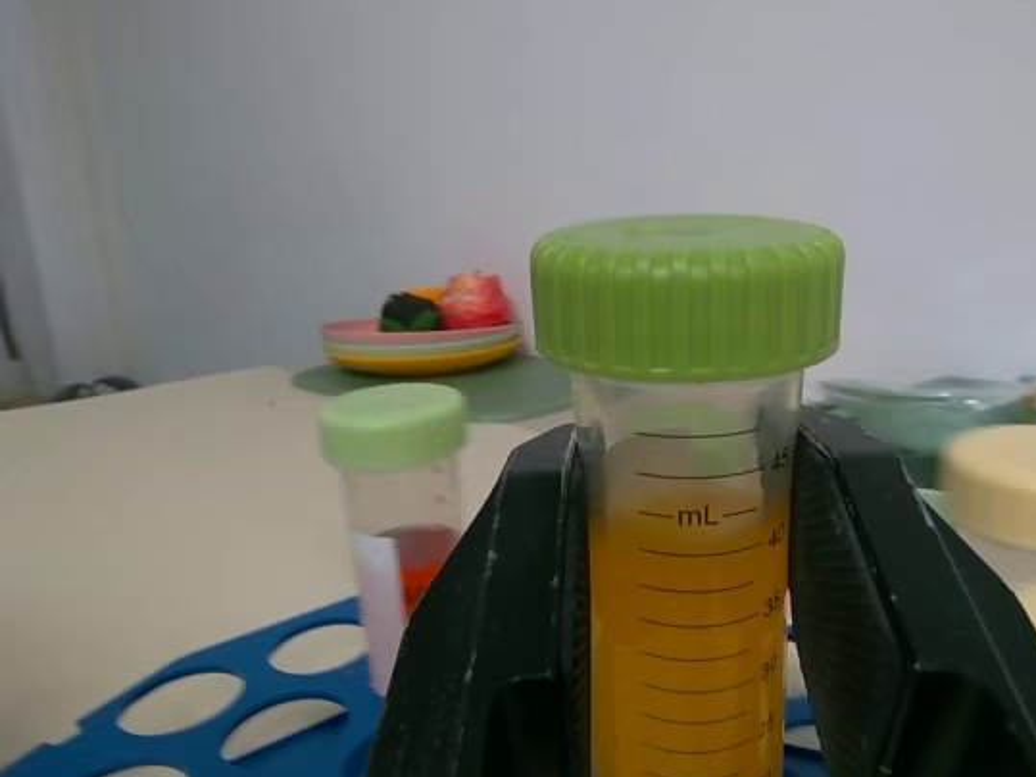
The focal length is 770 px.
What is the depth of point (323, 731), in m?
0.18
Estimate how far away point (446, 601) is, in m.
0.07
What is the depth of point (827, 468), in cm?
8.0
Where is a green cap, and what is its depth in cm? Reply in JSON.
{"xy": [391, 426], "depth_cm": 17.1}
